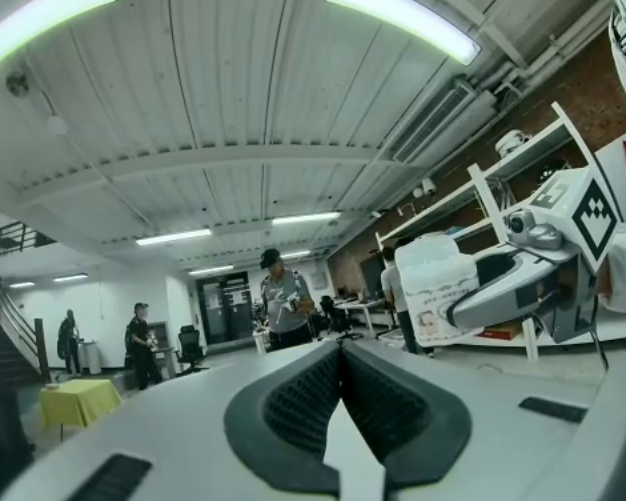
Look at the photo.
The distance between the lens and pixel (x=247, y=156) is 2.18 m.
The distance between the lens and pixel (x=301, y=205) is 4.16 m.
The distance between the lens and pixel (x=368, y=157) is 2.65 m.
The distance between the lens and pixel (x=235, y=119) is 1.84 m.
The distance between the lens and pixel (x=422, y=72) is 1.50 m.
The distance between the lens and pixel (x=227, y=73) is 1.34 m.
